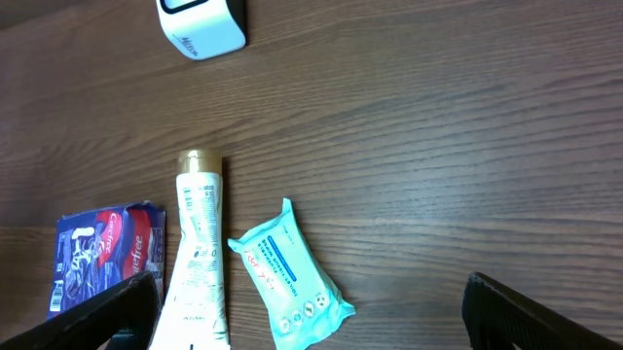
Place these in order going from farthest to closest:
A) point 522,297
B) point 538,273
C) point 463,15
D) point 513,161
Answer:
point 463,15
point 513,161
point 538,273
point 522,297

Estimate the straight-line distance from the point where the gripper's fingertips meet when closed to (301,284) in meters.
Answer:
0.203

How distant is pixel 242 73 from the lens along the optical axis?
0.388 meters

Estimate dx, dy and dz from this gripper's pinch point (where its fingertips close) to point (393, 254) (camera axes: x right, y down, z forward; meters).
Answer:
(0.079, 0.039, 0.196)

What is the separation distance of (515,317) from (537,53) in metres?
0.300

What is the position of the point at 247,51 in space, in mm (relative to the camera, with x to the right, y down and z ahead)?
(-76, -153, 392)

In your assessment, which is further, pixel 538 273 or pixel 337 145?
pixel 337 145

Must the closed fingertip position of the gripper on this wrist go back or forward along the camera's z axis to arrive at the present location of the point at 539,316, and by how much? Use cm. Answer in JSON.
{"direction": "back", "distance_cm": 2.9}

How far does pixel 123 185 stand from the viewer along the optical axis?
16.47 inches

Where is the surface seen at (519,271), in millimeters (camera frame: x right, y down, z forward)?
(172, 80, 256)

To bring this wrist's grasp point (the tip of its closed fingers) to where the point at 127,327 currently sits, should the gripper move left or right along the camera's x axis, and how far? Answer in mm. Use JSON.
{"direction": "left", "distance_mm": 47}

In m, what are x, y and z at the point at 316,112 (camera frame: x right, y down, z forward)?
(0.009, -0.067, 0.344)

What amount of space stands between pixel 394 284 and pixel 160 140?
1.091ft

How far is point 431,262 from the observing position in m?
0.279

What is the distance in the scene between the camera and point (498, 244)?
264 mm

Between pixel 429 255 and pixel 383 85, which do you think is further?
pixel 383 85

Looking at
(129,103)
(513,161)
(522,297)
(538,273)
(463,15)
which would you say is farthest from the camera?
(129,103)

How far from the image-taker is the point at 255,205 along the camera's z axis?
347 millimetres

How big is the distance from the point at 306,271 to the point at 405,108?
7.25 inches

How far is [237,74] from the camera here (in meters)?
0.390

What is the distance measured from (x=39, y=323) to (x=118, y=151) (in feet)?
0.829

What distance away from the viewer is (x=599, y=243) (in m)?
0.243

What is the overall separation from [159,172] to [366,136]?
265 mm

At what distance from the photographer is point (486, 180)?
27.7 cm

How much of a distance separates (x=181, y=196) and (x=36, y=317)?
0.306 m

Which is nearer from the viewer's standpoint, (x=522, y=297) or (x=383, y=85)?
(x=522, y=297)

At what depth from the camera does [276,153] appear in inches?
13.80
